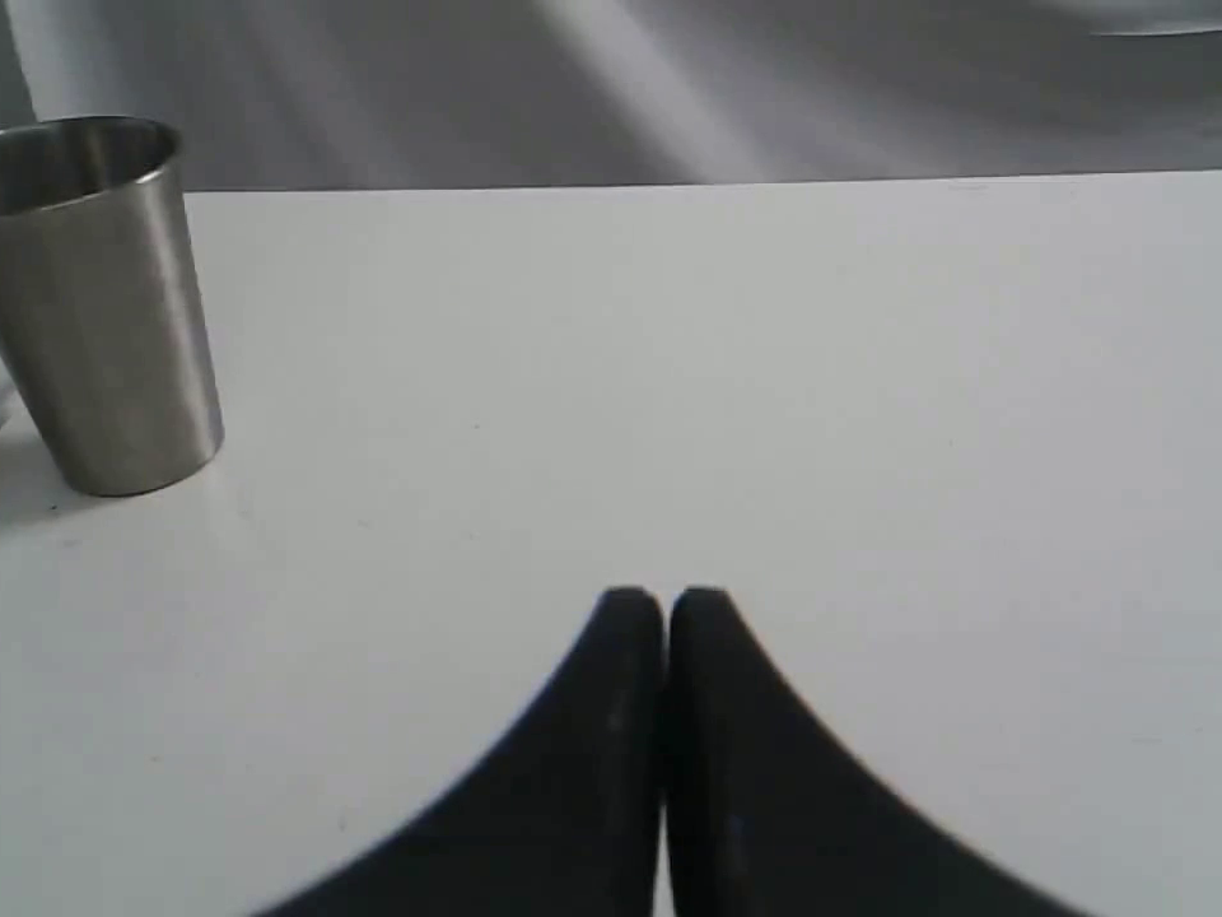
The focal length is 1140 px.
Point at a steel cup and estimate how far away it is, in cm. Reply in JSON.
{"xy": [80, 299], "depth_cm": 38.1}
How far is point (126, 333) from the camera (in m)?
0.396
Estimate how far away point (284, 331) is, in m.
0.536
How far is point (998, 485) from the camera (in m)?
0.437
